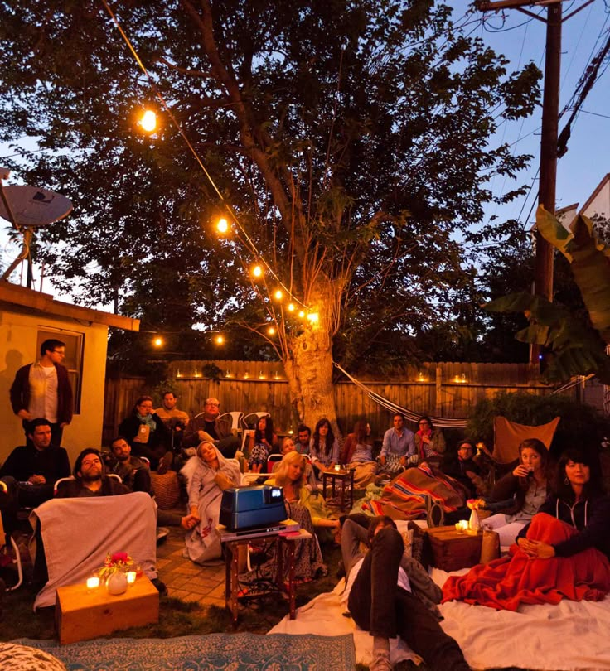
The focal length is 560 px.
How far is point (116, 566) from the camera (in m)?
3.684
